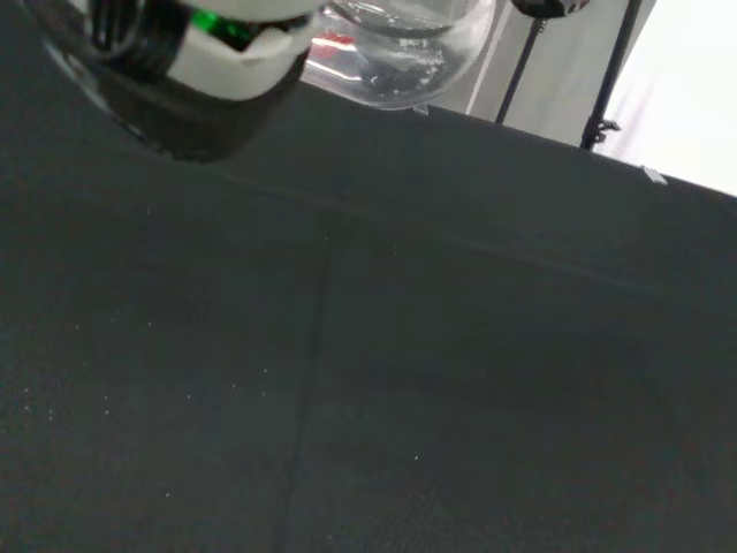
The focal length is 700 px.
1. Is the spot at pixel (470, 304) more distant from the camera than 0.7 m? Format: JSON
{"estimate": false}
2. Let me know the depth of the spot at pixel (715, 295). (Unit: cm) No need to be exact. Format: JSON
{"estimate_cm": 57}
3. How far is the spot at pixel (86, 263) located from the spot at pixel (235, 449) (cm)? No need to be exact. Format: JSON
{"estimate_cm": 14}
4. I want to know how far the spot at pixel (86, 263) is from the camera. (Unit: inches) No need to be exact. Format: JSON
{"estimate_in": 14}
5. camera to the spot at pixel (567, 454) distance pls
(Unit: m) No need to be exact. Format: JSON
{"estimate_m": 0.35}
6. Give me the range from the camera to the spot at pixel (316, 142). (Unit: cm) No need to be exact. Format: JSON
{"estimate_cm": 58}
